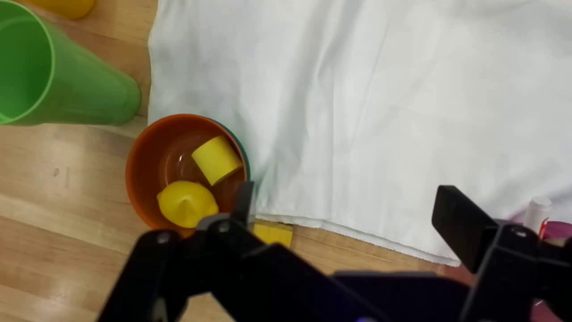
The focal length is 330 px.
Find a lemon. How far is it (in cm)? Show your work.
Location: (185, 205)
Endpoints: (164, 216), (207, 189)
Size in pixels = √((207 - 164)² + (216 - 189)²) = 51 px
True size ≈ 4.7 cm
Distance from the camera = focal length × true size / size in pixels = 330 × 4.7 / 51 = 30.4 cm
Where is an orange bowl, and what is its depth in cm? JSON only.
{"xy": [148, 161], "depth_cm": 32.9}
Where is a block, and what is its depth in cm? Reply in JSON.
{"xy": [274, 232], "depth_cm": 32.2}
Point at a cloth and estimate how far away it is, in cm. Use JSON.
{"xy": [379, 120], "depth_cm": 36.7}
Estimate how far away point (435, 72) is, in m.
0.364
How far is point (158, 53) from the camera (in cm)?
36.1
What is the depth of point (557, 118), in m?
0.356
